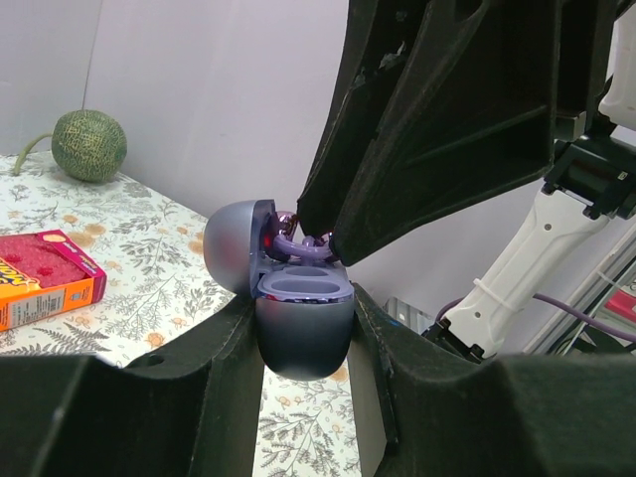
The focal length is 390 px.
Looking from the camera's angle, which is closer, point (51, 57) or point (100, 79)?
point (51, 57)

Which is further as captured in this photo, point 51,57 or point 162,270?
point 51,57

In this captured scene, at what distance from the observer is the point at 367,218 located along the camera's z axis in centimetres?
12.1

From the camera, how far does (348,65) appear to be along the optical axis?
0.137 meters

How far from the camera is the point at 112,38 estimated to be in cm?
74.0

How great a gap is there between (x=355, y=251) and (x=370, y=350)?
0.044 m

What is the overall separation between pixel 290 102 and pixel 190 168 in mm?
248

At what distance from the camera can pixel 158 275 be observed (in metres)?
0.557

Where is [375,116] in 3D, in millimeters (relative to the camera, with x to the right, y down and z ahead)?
(24, -45, 141)

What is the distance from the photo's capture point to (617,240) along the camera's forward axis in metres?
0.670

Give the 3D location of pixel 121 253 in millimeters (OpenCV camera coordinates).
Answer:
(-274, 17, 563)

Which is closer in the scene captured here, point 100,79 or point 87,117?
point 87,117

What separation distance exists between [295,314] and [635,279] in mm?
792

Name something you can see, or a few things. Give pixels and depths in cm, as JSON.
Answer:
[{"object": "purple charging case", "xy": [303, 333], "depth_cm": 9.7}, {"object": "orange box", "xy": [45, 277], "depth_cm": 41.2}]

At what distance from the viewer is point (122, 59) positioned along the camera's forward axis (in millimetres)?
749

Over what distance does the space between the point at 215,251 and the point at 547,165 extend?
0.113 meters

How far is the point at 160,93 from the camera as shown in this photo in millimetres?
756

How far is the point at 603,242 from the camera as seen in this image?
2.222 feet
